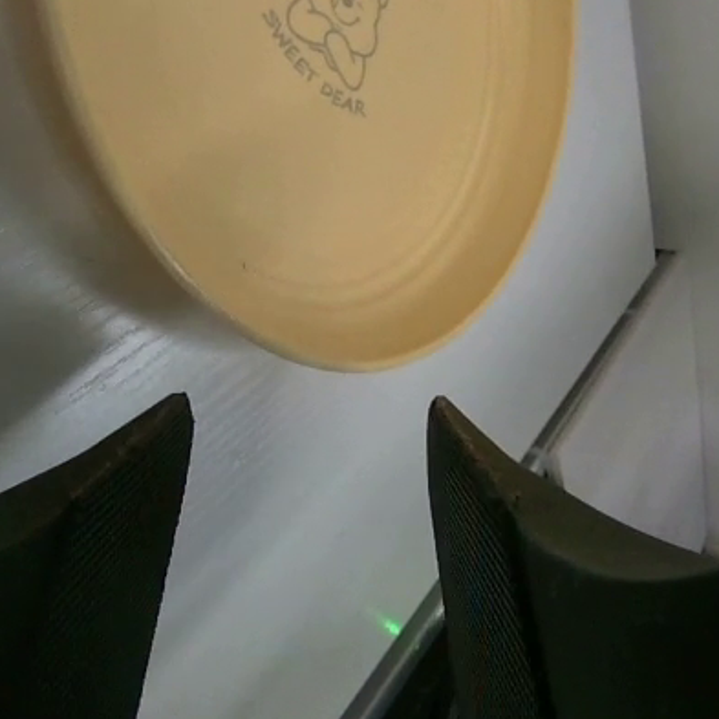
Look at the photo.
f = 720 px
How far is the plain tan plate at (315,74) in front of your fingers, counting only the gripper's forward direction?
94 mm.

How much lateral travel brings the tool tip in line with the small outlined bear drawing at (335,17)?
Right 6 mm.

What forward distance along the tool axis separates the fingertips from the small outlined bear drawing at (335,17)?
109 mm.

gripper axis vs the plain tan plate at (315,74): inside 30 mm?
Yes.

